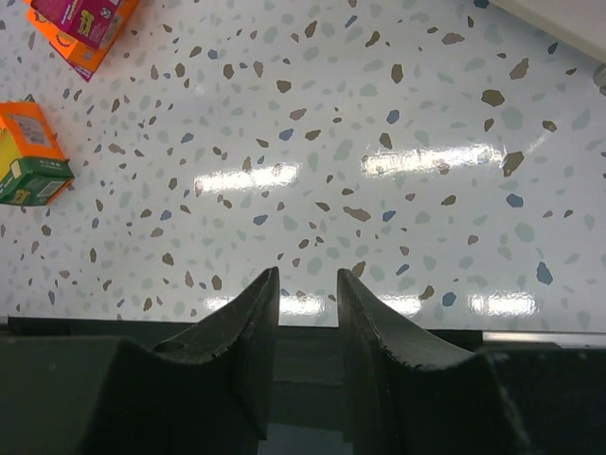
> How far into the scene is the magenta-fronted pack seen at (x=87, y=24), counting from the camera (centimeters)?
43
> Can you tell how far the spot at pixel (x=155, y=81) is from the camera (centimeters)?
49
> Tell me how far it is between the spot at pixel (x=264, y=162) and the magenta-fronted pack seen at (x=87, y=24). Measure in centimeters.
27
